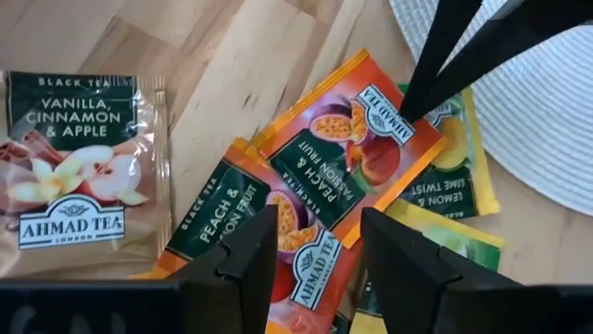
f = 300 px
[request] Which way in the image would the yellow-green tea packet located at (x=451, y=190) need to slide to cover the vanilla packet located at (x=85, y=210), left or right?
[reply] Left.
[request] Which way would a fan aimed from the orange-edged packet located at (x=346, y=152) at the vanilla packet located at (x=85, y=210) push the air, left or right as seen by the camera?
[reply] Left.
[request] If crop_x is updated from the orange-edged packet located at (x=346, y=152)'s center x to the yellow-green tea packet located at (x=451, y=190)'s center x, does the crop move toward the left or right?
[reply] Right.
